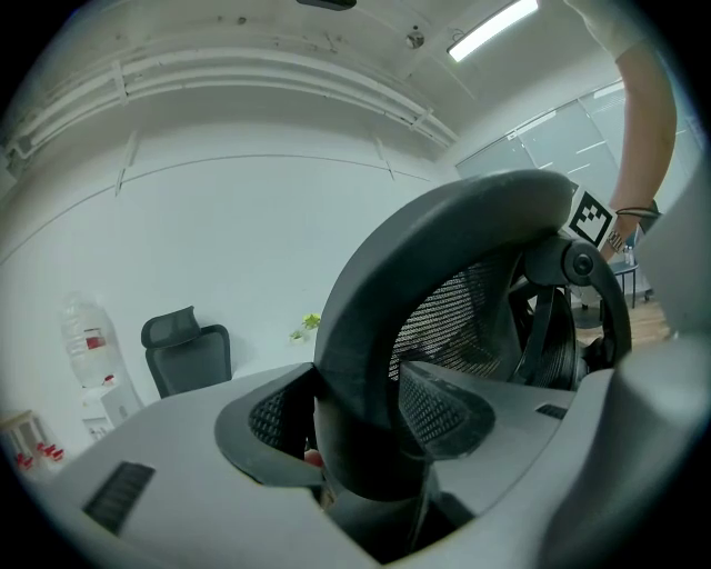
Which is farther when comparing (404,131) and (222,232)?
(404,131)

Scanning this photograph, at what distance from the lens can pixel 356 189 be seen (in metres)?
1.59

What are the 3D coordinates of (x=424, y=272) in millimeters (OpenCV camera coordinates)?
(44, -5, 104)

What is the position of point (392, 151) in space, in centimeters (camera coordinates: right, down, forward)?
(54.0, -193.5, 212.9)

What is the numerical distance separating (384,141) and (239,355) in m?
3.07

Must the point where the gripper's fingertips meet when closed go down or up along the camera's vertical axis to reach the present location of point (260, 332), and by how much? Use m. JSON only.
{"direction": "down", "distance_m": 0.278}

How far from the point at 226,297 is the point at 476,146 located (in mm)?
3978

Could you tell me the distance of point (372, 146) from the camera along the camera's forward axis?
1.92 metres

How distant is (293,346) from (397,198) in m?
1.91

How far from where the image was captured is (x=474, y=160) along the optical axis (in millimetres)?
2210

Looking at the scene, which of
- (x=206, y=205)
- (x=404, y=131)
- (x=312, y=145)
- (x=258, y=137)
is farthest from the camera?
(x=404, y=131)

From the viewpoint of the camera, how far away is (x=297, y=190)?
4.166 feet

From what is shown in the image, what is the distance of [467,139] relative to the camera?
7.078 feet

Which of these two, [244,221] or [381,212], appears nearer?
[244,221]

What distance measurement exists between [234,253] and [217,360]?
0.66 m

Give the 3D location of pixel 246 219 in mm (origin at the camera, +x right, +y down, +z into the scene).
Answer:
(-782, -436, 1031)

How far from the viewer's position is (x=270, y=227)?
1.11 meters

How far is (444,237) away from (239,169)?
1.62 meters

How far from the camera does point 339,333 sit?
11.4cm

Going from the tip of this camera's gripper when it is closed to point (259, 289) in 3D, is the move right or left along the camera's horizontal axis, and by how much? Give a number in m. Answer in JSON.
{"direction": "left", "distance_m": 0.642}

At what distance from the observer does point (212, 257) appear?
88.7cm

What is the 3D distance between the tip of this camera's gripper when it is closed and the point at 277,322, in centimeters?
108.6

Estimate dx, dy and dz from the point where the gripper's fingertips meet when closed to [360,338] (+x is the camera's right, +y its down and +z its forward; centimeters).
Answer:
(-0.5, -1.4, 0.3)

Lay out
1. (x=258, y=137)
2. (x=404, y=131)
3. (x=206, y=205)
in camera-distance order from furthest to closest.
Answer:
1. (x=404, y=131)
2. (x=258, y=137)
3. (x=206, y=205)

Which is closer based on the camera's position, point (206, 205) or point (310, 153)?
point (206, 205)

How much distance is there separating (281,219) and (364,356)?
1.30 meters

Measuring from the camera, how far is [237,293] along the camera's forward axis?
3.073 ft
